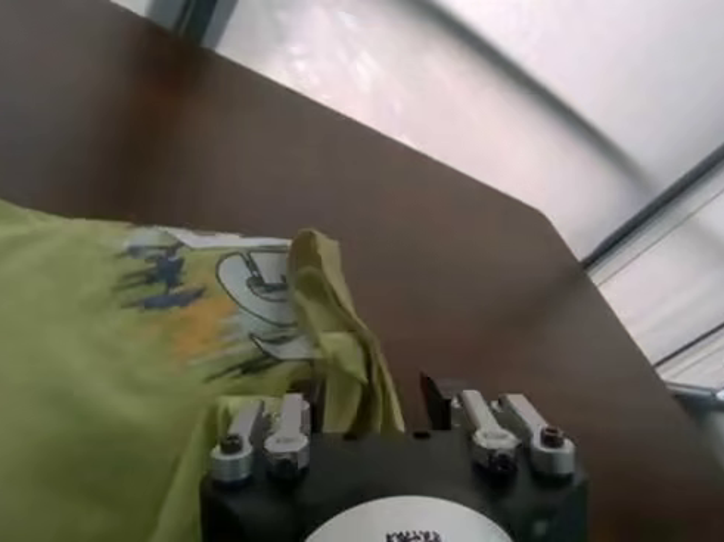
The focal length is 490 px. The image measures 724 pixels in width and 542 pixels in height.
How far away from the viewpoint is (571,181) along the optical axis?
3.380 ft

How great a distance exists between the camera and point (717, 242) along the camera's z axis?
46.07 inches

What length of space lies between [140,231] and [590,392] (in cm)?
45.6

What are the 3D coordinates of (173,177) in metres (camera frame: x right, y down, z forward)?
(-0.132, -0.065, 0.339)

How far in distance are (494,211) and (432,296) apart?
26.4 cm

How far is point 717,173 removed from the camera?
966 millimetres

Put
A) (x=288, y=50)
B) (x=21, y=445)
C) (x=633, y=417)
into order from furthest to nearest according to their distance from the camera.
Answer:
(x=288, y=50) → (x=633, y=417) → (x=21, y=445)

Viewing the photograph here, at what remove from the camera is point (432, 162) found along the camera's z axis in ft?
2.066

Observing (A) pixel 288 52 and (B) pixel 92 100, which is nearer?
(B) pixel 92 100

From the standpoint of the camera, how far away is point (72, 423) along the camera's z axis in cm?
20.7

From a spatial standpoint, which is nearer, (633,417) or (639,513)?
(639,513)

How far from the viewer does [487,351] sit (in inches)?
17.25

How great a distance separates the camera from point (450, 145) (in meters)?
0.897

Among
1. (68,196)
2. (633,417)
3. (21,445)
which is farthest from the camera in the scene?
(633,417)

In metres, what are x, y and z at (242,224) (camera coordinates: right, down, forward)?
(-0.086, -0.033, 0.350)

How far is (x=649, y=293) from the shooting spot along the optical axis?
51.71 inches

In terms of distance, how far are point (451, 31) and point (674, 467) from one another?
64.2cm

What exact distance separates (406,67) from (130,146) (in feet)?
1.762

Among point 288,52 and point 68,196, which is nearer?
point 68,196

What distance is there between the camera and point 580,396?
0.489m

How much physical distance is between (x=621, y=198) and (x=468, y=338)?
2.722 feet

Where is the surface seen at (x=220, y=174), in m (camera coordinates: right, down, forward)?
(-0.108, -0.073, 0.369)

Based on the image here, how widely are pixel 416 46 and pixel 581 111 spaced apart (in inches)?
14.22
